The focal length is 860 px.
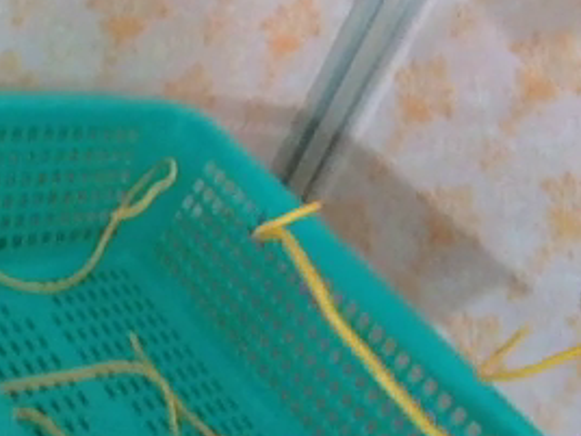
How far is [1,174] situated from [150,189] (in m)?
0.109

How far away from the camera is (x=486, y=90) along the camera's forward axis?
2.025ft

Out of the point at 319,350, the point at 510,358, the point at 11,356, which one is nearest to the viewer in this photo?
the point at 11,356

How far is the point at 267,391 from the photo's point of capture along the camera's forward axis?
51.0 centimetres

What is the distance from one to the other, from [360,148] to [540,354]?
209 mm

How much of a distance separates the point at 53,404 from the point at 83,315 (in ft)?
0.264

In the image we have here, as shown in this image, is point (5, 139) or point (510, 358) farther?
point (510, 358)

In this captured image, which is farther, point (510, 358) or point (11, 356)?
point (510, 358)

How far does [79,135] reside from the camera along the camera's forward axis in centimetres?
51.3

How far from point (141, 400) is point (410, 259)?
0.271 meters

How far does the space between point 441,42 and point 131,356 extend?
0.321 metres

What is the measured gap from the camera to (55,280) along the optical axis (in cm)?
52.2

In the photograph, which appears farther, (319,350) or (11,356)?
(319,350)

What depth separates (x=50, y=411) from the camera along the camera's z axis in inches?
17.01

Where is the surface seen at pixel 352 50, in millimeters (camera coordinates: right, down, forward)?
(44, -123, 658)

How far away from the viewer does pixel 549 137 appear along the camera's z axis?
0.590 meters

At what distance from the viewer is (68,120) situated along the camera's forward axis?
503mm

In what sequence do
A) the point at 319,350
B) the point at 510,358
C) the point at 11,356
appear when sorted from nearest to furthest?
the point at 11,356 → the point at 319,350 → the point at 510,358

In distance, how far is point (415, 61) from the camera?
2.140ft

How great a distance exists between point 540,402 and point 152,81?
1.131 ft

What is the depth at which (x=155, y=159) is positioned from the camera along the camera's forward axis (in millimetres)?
560

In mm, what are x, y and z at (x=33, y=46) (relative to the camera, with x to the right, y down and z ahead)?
(-148, -98, 489)

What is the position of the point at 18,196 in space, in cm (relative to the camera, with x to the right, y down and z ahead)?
(-16.2, -1.3, 49.9)
